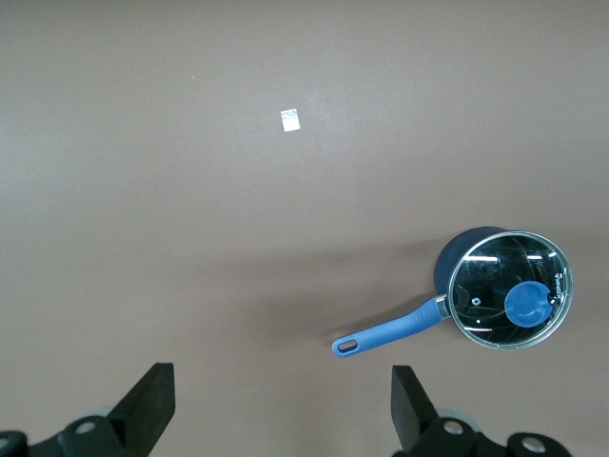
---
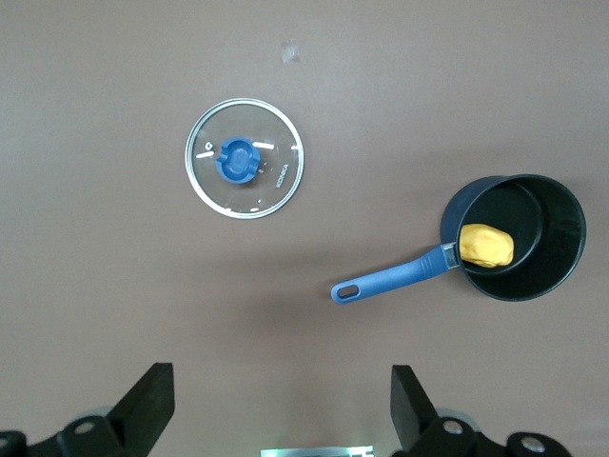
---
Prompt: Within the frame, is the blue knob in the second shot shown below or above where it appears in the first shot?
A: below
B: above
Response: B

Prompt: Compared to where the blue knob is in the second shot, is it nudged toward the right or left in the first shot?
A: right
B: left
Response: A

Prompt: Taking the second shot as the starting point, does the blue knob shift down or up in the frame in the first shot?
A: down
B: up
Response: A

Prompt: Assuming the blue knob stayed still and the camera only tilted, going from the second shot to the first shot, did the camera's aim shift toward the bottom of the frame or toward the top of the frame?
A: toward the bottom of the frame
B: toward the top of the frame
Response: B

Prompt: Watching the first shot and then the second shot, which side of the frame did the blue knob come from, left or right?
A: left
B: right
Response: B

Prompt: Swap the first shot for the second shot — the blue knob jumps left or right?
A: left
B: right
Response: A

